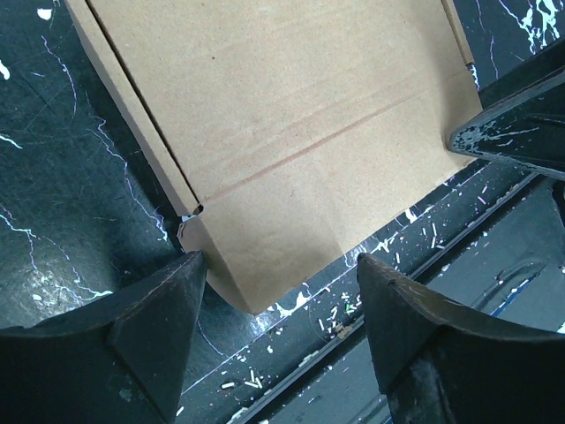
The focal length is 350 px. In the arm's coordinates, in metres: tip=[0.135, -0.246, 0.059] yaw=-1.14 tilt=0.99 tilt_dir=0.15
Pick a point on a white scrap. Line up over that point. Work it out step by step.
White scrap: pixel (44, 13)
Going straight down, the gripper lands at: (279, 259)
Offset right in the image ≈ -0.101 m
Offset up in the image ≈ 0.113 m
Image right, in the arm's axes = (cos(yaw), sin(yaw)) = (cos(-1.14), sin(-1.14)) = (0.418, -0.909)
Image up, in the arm's axes = (-sin(yaw), cos(yaw)) = (0.909, 0.418)
Move = offset right × image right + offset up × image up = -0.101 × (0.418, -0.909) + 0.113 × (0.909, 0.418) = (0.060, 0.139) m
Goal = tip + move = (0.135, -0.246) + (0.060, 0.139) = (0.195, -0.107) m
Length of the move = √(0.060² + 0.139²) = 0.151 m
Lined up to begin with (within 0.02 m)? 0.151 ≥ 0.02, so no
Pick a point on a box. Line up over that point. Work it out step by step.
Box: pixel (289, 121)
Going straight down, the gripper lands at: (279, 259)
Offset right in the image ≈ 0.002 m
Offset up in the image ≈ 0.060 m
Image right, in the arm's axes = (cos(yaw), sin(yaw)) = (cos(-1.14), sin(-1.14)) = (0.418, -0.909)
Image up, in the arm's axes = (-sin(yaw), cos(yaw)) = (0.909, 0.418)
Move = offset right × image right + offset up × image up = 0.002 × (0.418, -0.909) + 0.060 × (0.909, 0.418) = (0.055, 0.023) m
Goal = tip + move = (0.135, -0.246) + (0.055, 0.023) = (0.190, -0.223) m
Length of the move = √(0.055² + 0.023²) = 0.060 m
Lined up to begin with (within 0.02 m)? 0.060 ≥ 0.02, so no
